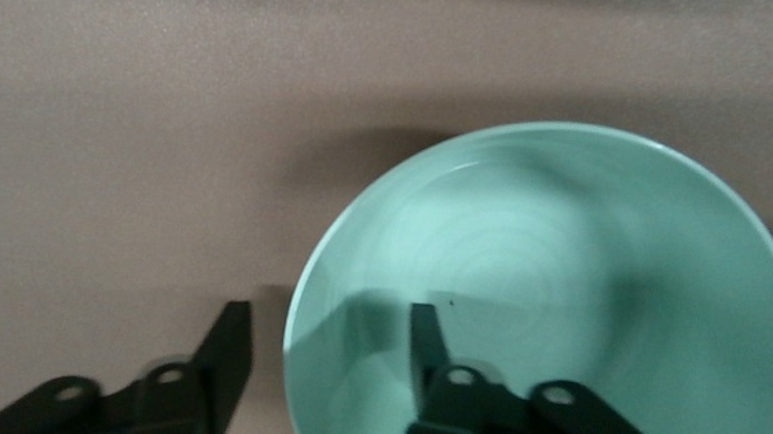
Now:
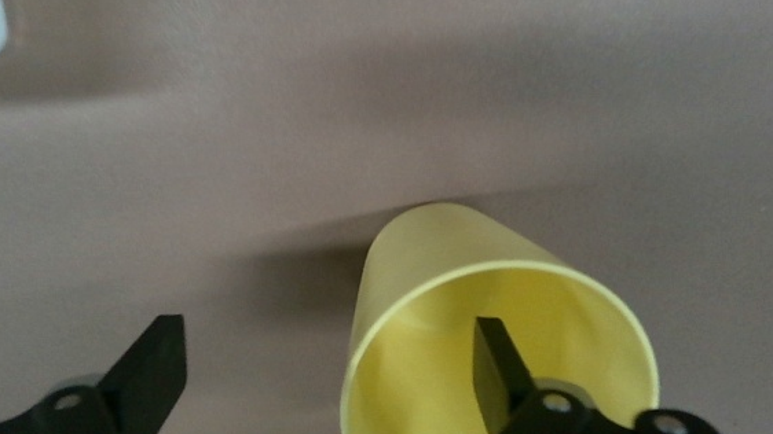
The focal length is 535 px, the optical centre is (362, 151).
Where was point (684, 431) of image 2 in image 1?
on the gripper
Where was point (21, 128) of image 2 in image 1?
[559, 34]
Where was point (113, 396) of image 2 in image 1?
on the gripper
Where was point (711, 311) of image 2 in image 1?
out of view
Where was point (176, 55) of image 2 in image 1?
out of view
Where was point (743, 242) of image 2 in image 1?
out of view
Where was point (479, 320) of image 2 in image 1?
on the gripper
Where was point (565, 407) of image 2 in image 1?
on the gripper
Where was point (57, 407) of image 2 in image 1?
on the gripper
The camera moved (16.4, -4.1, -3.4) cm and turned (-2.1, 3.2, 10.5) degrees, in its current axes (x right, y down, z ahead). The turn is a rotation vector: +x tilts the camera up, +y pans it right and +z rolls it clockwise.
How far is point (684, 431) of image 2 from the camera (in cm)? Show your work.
Match in image 1: it moves with the camera, so can't triangulate
Estimated depth ≈ 9.5 cm
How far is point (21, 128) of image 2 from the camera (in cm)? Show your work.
Match in image 1: (559, 34)
Lens distortion: small
With the camera's turn undone = (559, 34) rotated by (2.1, -3.2, -10.5) degrees = (502, -15)
Parallax in x = 502 − 21 = 481 px
Pixels from centre = 502 − 362 = 140 px
Depth = (focal length × move right − pixels from centre × move ahead) / parallax = (535 × 16.4 − 140 × (-3.4)) / 481 = (8774 − (-476)) / 481 = 9250 / 481 = 19.2 cm
